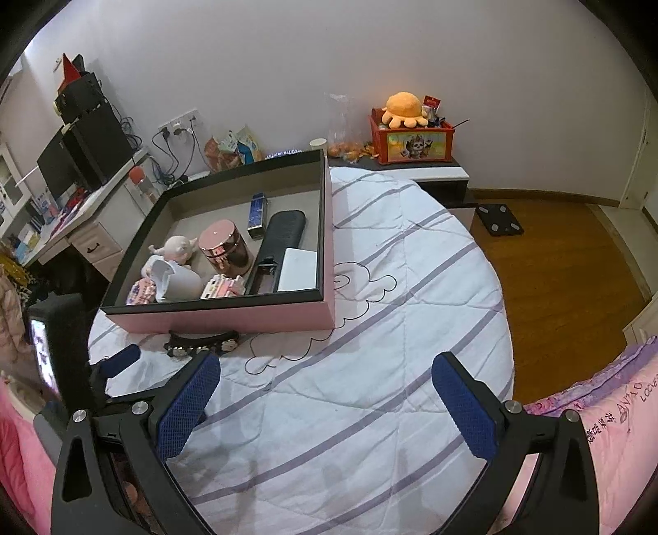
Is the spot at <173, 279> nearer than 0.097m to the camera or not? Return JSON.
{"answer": false}

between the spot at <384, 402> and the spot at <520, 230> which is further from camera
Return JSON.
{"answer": "spot at <520, 230>"}

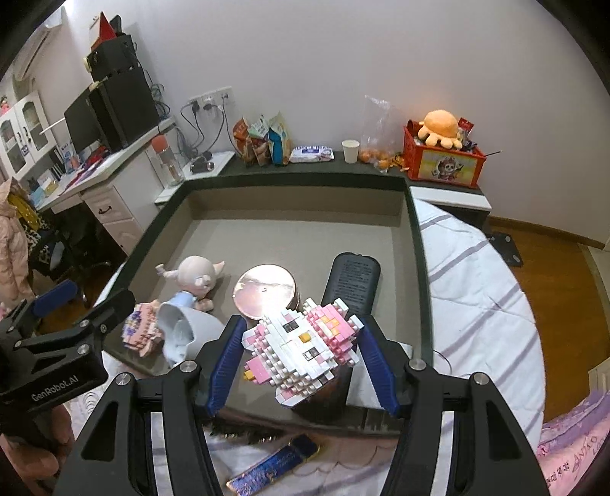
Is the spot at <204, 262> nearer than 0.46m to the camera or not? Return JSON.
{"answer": true}

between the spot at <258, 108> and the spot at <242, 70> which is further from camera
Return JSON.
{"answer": "spot at <258, 108>"}

